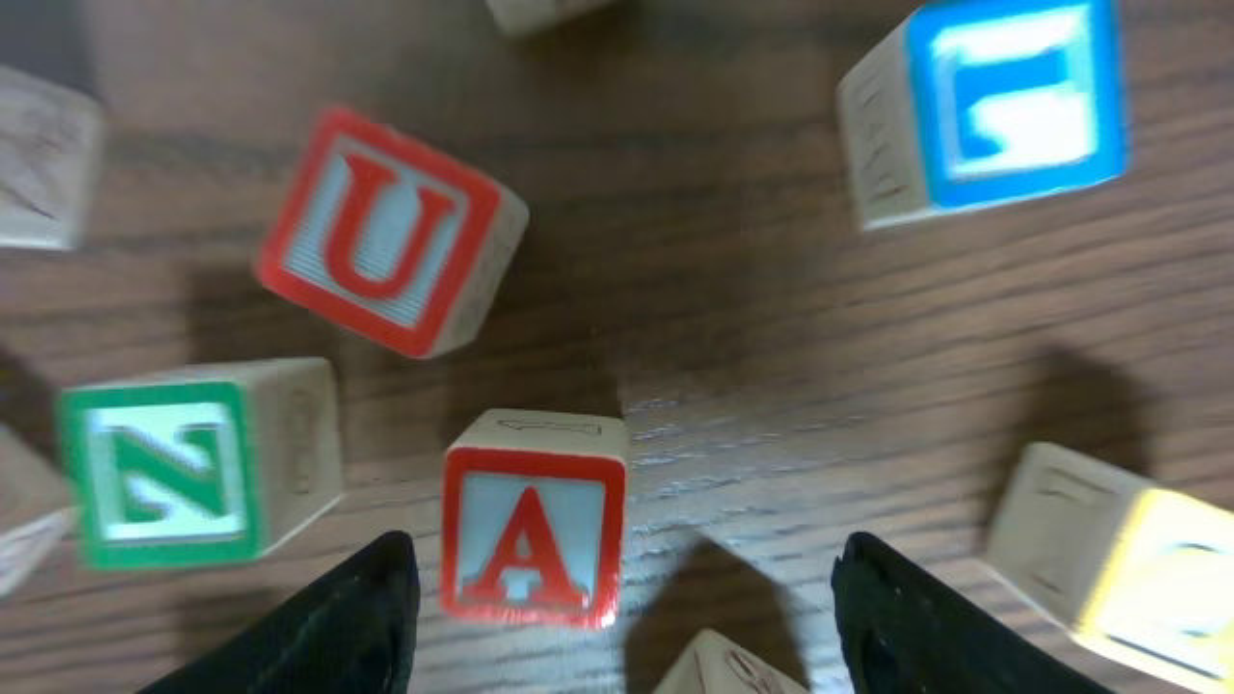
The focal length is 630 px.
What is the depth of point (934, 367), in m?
0.13
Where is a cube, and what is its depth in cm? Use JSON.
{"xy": [203, 455], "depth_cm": 9.9}
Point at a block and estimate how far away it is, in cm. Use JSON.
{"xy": [392, 243], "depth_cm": 9.6}
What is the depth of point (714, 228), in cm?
12.7
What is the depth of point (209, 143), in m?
0.12
